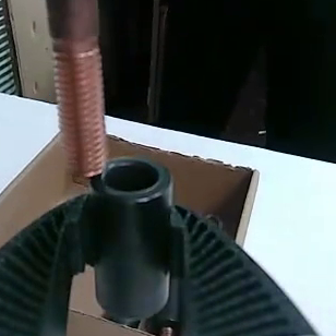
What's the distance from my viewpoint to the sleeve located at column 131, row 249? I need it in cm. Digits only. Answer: 12.4
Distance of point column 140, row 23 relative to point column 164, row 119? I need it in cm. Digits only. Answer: 85.6
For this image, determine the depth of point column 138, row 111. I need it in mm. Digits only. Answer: 1767
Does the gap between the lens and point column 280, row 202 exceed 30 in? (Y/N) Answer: N
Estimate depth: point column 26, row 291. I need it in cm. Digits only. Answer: 9.6
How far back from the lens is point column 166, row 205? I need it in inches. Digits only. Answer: 4.9
